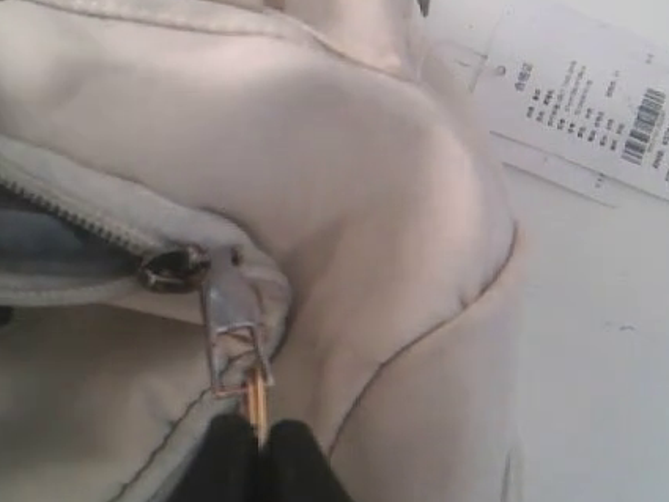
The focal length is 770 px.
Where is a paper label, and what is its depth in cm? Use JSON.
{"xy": [572, 87], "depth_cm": 31.4}
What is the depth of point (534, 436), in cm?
31.0
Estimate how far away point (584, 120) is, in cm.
31.4
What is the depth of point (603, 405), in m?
0.310
